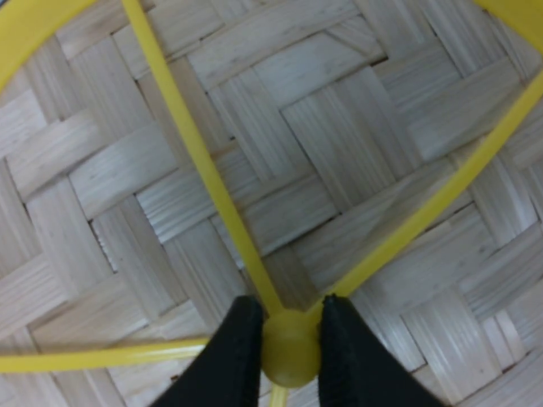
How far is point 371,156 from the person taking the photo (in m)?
0.124

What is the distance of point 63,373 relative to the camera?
0.124 metres

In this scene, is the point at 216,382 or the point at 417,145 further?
the point at 417,145

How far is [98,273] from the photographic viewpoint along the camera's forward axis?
0.124 metres

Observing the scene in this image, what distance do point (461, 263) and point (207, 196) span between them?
64mm

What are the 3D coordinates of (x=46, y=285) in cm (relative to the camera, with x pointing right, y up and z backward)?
(-5.4, -2.0, -12.3)

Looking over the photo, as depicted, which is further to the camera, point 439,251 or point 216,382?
point 439,251

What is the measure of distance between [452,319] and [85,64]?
109 millimetres

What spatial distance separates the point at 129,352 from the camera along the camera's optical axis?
126mm

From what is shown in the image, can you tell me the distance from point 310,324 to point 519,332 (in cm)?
5.5

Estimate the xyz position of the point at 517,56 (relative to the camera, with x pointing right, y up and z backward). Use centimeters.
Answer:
(6.0, 3.6, -12.5)

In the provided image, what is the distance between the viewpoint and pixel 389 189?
4.94 inches

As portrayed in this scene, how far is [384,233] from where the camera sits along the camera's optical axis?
5.00 inches

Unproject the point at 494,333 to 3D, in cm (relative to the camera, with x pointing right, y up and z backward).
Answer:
(5.5, -3.2, -12.6)

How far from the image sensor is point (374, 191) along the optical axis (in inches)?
4.95

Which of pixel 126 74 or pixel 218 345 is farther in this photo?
pixel 126 74

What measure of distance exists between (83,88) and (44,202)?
0.029 meters

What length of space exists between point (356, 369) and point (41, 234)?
0.082m

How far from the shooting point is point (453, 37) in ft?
0.415

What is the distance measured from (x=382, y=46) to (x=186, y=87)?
0.049 m

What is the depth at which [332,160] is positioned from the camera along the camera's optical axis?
124mm
